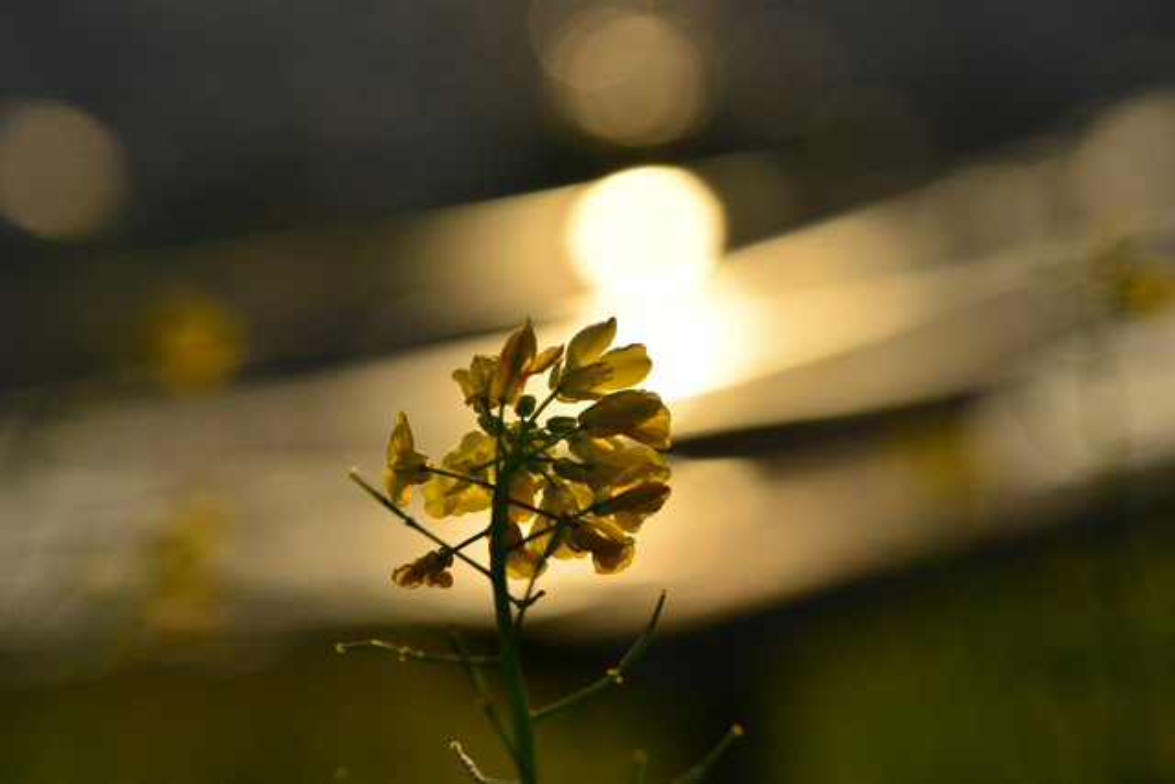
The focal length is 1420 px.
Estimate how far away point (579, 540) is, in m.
0.217
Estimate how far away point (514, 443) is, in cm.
21.8
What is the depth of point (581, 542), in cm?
21.7
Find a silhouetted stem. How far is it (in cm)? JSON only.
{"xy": [610, 672], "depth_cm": 21.4}
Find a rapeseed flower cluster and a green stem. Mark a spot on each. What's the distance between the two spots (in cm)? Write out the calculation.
Rapeseed flower cluster: pixel (546, 458), depth ≈ 21.9 cm
Green stem: pixel (417, 654), depth ≈ 21.3 cm
Offset across the image ≈ 3.5 cm
Depth offset = 21.9 − 21.3 = 0.6 cm
Straight-line distance = √(offset across the image² + depth offset²) = √(3.5² + 0.6²) = 3.6 cm
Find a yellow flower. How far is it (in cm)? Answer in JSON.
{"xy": [610, 463], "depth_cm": 22.0}
